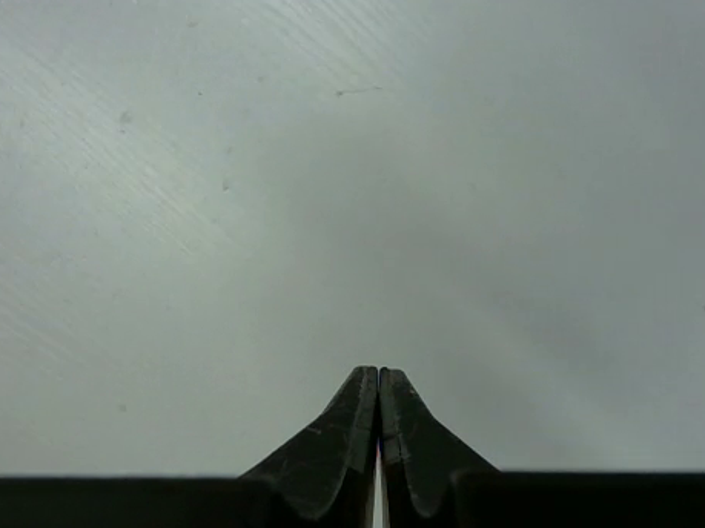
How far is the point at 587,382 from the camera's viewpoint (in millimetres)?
316

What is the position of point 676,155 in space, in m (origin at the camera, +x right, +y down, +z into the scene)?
(0.156, -0.052, 0.287)

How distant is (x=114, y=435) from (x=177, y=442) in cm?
3.3

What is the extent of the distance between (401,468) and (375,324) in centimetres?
22.5

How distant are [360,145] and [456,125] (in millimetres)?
46

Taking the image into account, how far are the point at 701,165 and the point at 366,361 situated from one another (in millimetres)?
191

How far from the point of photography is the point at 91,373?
0.31 meters

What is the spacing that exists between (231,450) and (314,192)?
0.479ft

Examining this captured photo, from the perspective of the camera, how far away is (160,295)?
0.30 m

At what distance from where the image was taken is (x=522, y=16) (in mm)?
272

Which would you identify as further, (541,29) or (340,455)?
(541,29)

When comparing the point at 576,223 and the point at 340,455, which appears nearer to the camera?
the point at 340,455

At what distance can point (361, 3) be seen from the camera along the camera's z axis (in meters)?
0.27

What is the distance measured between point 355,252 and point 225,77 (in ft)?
0.33

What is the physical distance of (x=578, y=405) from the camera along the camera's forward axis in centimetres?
31.9

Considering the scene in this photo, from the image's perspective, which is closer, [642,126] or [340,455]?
[340,455]

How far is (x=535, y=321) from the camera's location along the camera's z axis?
307mm

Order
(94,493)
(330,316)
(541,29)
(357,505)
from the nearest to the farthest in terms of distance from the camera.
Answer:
(94,493) < (357,505) < (541,29) < (330,316)

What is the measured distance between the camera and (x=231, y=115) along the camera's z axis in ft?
0.92

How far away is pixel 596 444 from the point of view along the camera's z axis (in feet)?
1.06

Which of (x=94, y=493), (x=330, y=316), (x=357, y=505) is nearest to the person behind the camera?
(x=94, y=493)

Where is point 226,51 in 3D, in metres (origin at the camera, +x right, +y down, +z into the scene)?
(-0.055, -0.094, 0.275)

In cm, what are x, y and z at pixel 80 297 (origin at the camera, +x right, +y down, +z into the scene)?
(-13.3, 1.7, 30.1)
